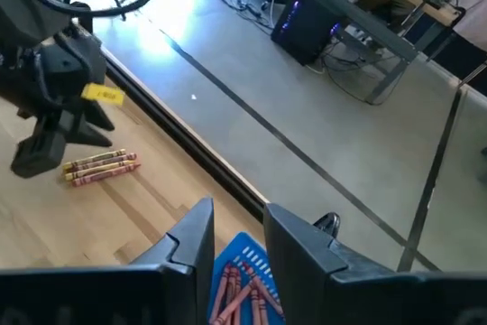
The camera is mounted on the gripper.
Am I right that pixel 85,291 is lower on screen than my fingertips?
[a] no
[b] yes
b
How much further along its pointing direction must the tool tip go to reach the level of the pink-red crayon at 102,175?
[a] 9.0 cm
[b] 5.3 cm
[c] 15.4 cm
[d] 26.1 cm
d
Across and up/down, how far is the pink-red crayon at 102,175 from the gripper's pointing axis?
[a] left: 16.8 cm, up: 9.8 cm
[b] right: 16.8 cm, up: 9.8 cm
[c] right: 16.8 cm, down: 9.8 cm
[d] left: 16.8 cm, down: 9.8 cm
d
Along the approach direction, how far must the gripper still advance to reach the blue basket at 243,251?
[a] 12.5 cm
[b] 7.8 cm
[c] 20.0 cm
c
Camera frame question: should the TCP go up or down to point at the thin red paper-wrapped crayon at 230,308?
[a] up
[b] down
b
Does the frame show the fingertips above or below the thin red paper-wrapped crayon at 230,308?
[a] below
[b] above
b
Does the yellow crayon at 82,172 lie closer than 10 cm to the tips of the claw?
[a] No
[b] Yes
a
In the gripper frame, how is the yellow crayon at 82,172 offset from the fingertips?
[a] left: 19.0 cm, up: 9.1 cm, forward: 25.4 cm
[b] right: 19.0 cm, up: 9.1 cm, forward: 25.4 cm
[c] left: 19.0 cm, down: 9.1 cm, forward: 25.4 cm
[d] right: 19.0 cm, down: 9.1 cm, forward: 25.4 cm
c
